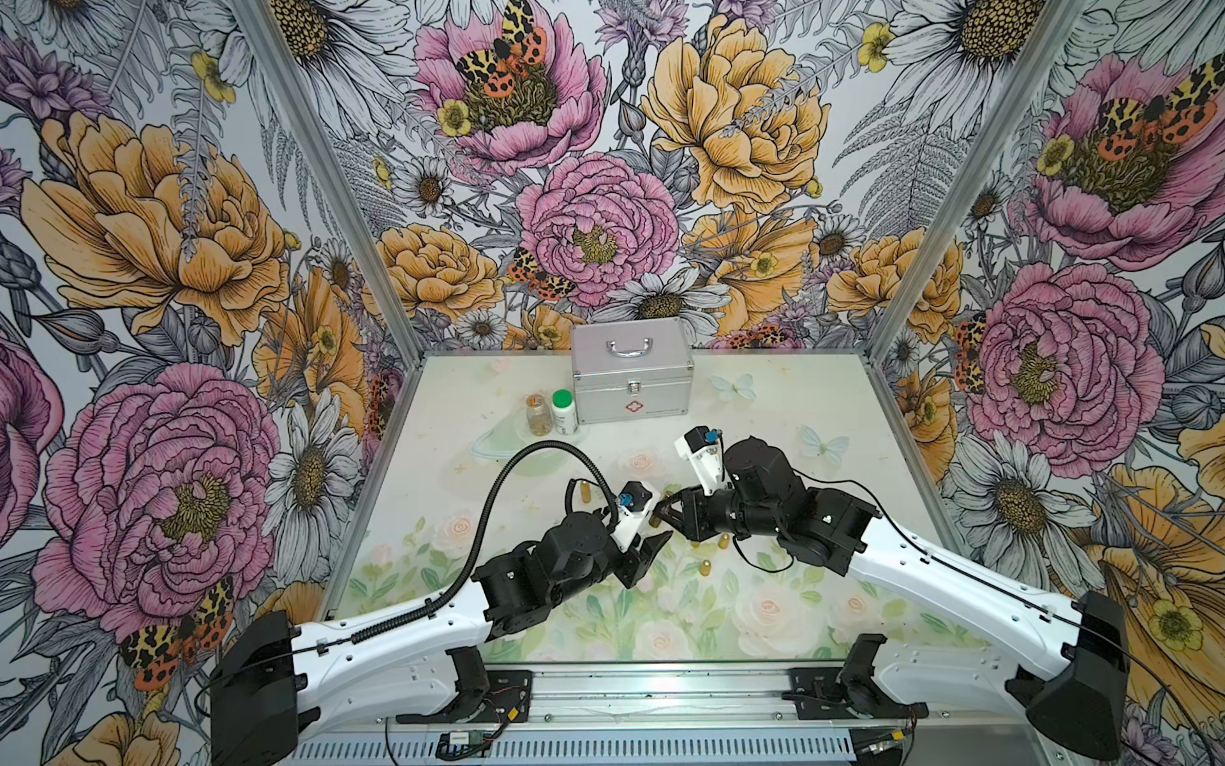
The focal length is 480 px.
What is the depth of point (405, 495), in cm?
98.6
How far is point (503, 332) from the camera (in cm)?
122.6
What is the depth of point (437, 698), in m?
0.605
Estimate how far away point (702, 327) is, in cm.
122.4
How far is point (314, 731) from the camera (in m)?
0.480
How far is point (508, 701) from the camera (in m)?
0.744
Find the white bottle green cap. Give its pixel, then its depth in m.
(563, 401), 1.017 m
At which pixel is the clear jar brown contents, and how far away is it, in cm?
(539, 419), 105.5 cm
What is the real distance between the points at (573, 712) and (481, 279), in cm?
87.5
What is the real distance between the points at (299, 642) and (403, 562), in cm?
47.8
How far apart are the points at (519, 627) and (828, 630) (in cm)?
54.9
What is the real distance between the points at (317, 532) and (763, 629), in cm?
81.5
